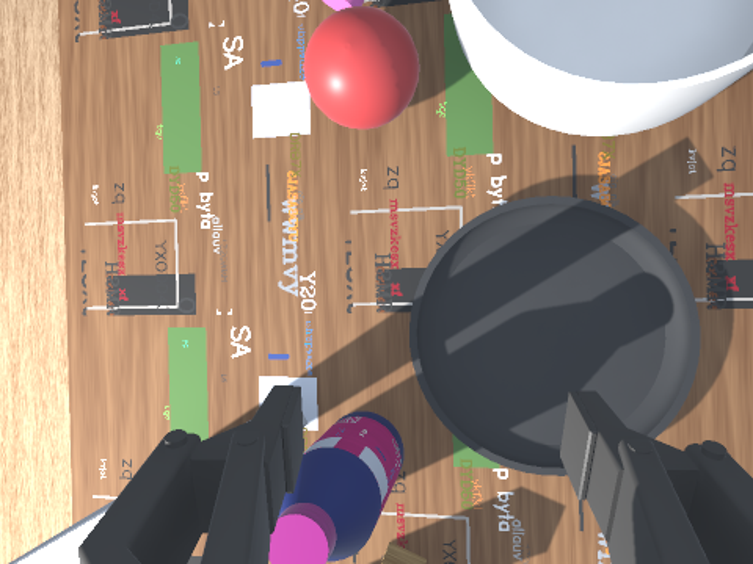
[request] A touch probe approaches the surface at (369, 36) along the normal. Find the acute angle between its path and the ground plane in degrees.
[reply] About 68°.
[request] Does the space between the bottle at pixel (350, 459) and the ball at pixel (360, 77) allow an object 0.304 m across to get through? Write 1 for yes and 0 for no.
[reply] 0
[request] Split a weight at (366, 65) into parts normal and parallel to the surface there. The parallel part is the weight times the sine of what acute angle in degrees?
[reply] About 24°.
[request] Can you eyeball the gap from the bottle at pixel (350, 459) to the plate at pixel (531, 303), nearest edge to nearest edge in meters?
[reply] About 0.033 m.
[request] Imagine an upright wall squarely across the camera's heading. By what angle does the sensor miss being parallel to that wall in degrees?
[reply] About 78°.
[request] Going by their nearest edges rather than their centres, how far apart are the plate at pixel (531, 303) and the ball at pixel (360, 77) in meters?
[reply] About 0.081 m.
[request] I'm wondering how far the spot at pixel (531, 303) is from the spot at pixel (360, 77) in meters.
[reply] About 0.176 m.
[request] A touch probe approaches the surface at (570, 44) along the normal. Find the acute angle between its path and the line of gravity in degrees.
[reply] About 0°.
